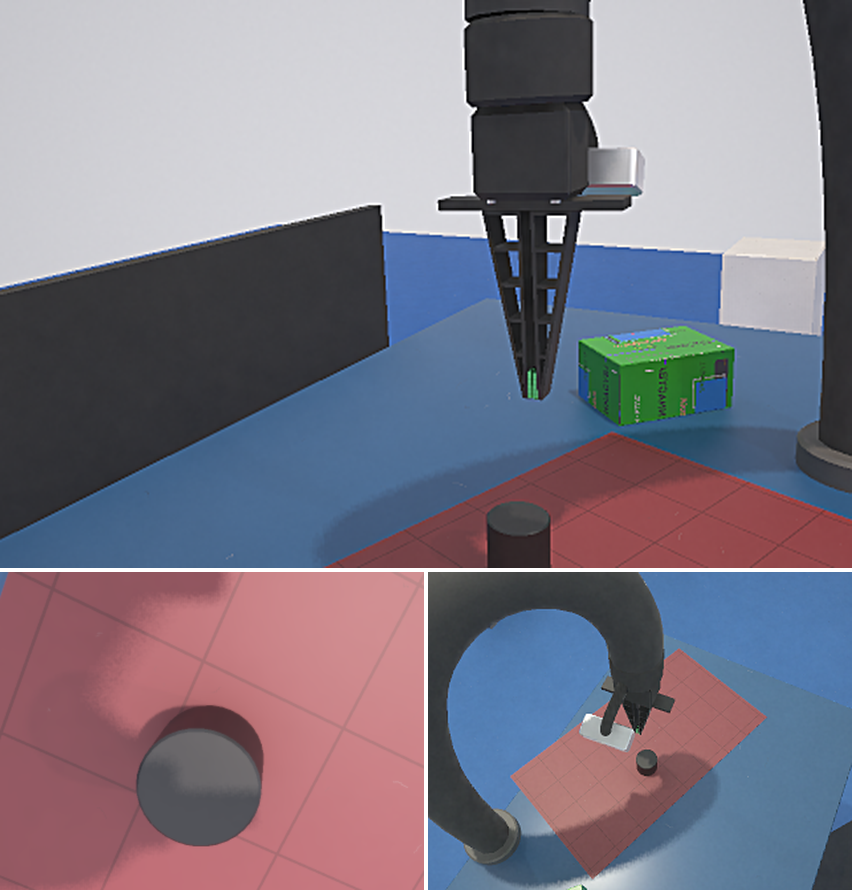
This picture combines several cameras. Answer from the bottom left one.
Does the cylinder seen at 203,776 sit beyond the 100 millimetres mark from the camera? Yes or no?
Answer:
Yes
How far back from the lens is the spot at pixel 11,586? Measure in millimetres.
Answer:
220 millimetres
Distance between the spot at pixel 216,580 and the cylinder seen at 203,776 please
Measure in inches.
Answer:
2.6 inches
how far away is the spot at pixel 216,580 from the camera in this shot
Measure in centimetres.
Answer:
21.3 centimetres
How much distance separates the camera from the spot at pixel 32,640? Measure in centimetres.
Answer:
22.4 centimetres
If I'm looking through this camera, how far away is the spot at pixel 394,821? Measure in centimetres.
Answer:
22.6 centimetres
